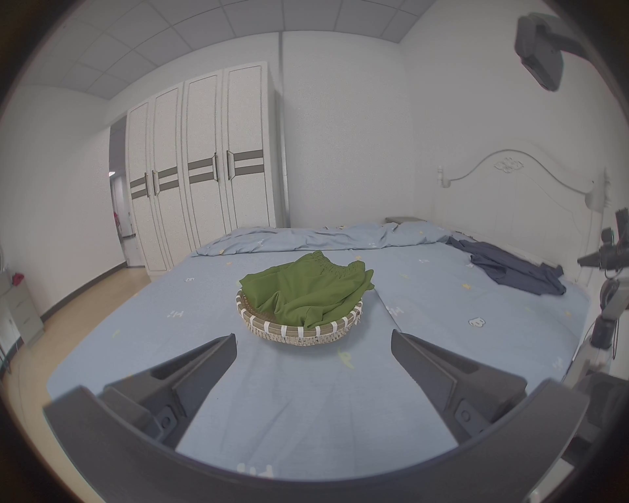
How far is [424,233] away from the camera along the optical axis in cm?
94.7

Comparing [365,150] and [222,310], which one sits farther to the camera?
[365,150]

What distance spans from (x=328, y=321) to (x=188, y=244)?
1664 millimetres

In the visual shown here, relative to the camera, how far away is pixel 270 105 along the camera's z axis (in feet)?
3.817

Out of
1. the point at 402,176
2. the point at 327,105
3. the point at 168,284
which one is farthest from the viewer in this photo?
the point at 402,176

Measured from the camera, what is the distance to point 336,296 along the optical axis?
0.333 m

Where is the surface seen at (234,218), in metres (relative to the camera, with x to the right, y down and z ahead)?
(-0.676, -0.282, 1.347)

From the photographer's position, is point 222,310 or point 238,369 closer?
point 238,369

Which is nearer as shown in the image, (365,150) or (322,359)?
(322,359)

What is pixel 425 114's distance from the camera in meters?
1.304

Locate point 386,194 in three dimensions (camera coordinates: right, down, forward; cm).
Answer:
(85.0, -67.3, 185.2)

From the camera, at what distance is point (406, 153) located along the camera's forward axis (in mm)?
1705

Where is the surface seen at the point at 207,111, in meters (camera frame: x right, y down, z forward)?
(-0.895, -1.177, 1.018)

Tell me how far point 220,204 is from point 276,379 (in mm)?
1419

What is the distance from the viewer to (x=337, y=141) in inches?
64.46

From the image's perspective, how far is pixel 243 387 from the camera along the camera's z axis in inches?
8.73

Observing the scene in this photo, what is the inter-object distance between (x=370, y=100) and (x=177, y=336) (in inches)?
97.01

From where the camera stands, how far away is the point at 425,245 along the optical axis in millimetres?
901

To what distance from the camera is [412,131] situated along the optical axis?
1616 millimetres

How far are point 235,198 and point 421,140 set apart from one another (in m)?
2.033

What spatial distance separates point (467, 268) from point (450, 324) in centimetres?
43.1

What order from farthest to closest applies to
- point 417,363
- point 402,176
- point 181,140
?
1. point 402,176
2. point 181,140
3. point 417,363

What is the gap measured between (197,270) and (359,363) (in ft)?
2.473
